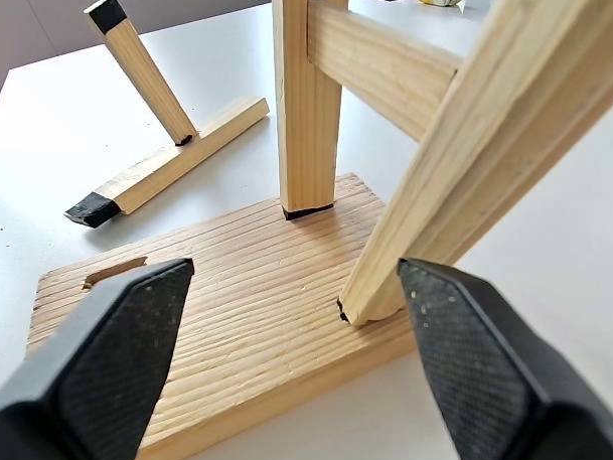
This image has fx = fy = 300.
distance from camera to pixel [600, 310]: 7in.
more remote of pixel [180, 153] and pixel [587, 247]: Pixel [180, 153].
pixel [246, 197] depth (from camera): 11in.
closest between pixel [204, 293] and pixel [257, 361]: Pixel [257, 361].
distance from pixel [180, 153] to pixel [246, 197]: 3in.
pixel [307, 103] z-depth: 7in.
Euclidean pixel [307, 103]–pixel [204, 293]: 5in.
